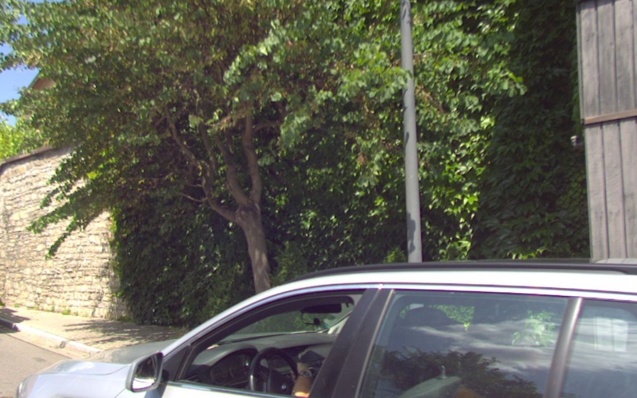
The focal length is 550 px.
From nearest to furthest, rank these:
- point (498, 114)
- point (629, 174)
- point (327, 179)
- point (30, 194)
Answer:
1. point (629, 174)
2. point (498, 114)
3. point (327, 179)
4. point (30, 194)

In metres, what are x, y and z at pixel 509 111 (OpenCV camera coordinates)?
(2.39, -1.06, 7.31)

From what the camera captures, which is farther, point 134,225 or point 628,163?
point 134,225

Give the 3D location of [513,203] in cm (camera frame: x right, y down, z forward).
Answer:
(238, 7, 703)

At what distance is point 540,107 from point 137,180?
6368 millimetres

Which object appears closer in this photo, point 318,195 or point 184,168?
point 318,195

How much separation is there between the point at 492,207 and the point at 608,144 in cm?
261

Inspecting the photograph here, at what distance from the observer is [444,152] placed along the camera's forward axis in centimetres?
777

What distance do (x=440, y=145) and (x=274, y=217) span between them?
372cm

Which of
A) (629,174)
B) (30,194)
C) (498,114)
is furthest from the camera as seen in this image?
(30,194)

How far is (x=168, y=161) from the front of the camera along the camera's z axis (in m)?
10.6

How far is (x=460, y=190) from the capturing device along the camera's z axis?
7.47 m

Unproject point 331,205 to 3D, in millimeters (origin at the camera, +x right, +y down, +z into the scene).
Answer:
(191, 103, 8742)

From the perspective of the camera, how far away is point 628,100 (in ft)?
15.8

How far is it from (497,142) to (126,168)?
252 inches

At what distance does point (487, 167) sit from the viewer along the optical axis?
7464 millimetres

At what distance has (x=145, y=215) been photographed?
10.6m

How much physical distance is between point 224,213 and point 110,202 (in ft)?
8.36

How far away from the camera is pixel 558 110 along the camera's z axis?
22.8 ft

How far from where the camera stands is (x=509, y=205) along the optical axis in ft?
23.2

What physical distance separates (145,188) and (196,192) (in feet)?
3.32

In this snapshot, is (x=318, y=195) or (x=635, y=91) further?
(x=318, y=195)

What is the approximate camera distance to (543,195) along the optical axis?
263 inches
